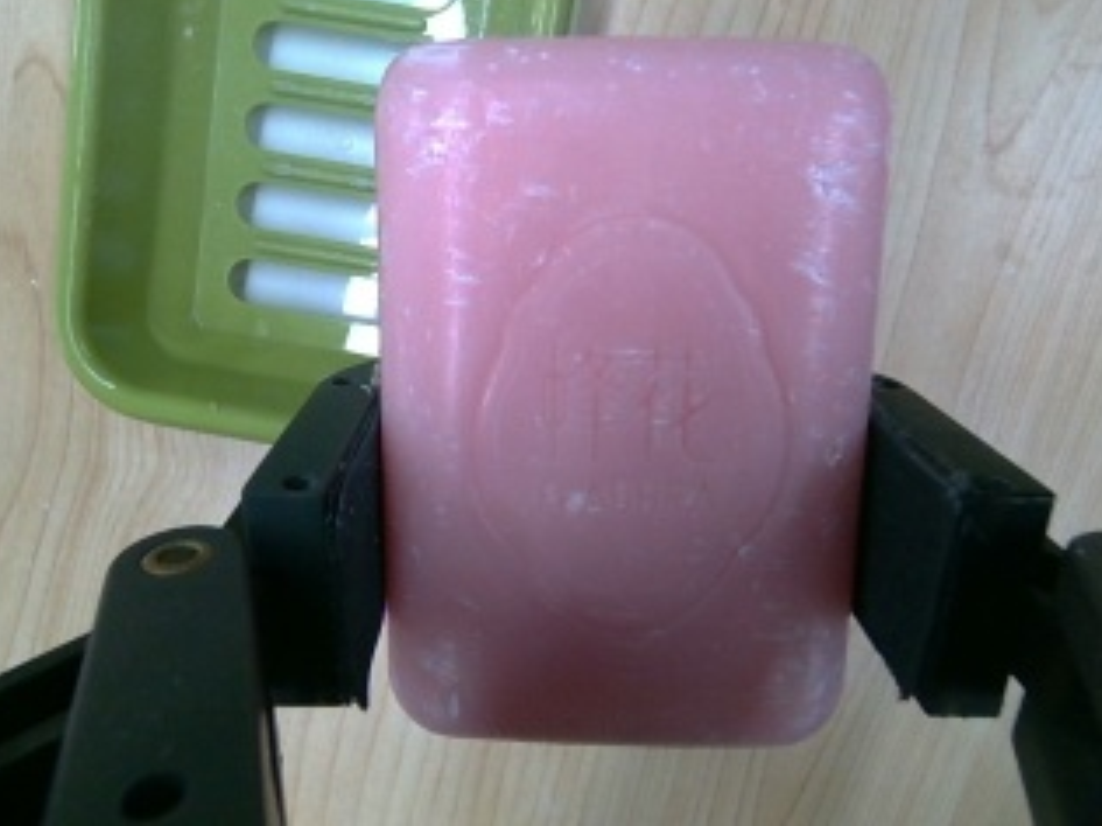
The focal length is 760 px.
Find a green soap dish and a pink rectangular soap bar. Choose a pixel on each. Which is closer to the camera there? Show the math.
Green soap dish: pixel (215, 253), depth ≈ 17.4 cm
Pink rectangular soap bar: pixel (634, 180), depth ≈ 6.6 cm
Depths: 6.6 < 17.4
Answer: pink rectangular soap bar
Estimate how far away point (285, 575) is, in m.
0.068
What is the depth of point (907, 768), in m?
0.201
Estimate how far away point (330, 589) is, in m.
0.068
